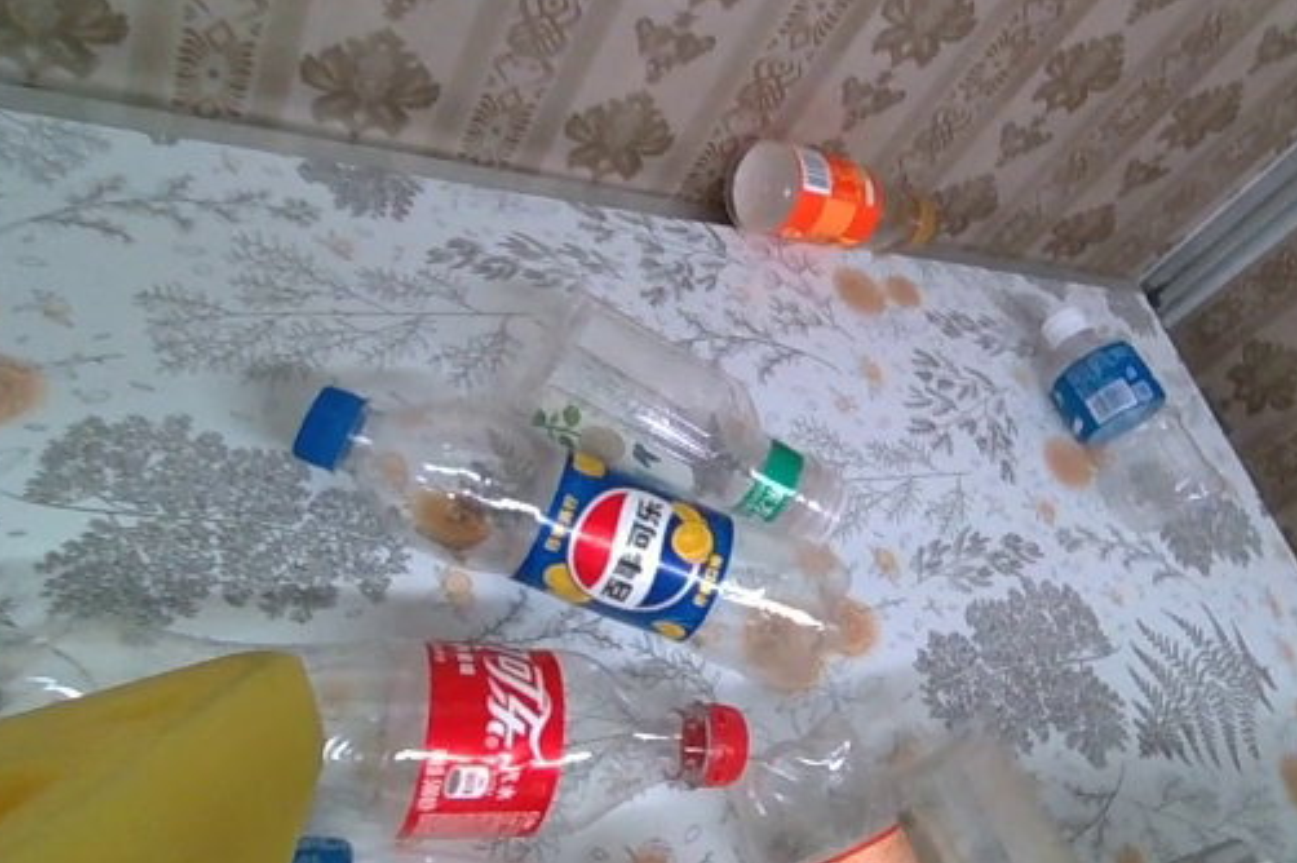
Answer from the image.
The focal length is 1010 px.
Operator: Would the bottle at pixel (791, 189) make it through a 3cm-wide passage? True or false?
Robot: False.
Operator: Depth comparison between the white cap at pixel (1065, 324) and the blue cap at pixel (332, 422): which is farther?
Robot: white cap
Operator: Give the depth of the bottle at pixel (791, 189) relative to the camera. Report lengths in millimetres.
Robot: 600
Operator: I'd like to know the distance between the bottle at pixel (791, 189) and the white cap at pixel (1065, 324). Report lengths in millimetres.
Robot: 231
